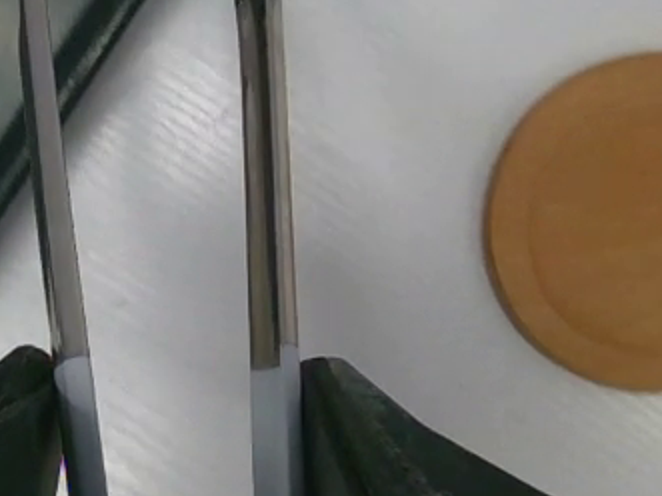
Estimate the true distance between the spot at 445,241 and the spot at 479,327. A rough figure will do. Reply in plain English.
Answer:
approx 25 millimetres
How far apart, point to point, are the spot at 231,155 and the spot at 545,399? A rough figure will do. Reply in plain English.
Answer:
Best guess: 108 millimetres.
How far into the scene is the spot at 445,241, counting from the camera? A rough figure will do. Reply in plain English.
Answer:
Close to 240 millimetres.
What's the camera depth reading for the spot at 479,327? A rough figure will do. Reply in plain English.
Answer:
Roughly 242 millimetres.
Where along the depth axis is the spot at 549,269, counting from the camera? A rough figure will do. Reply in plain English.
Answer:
Approximately 239 millimetres.
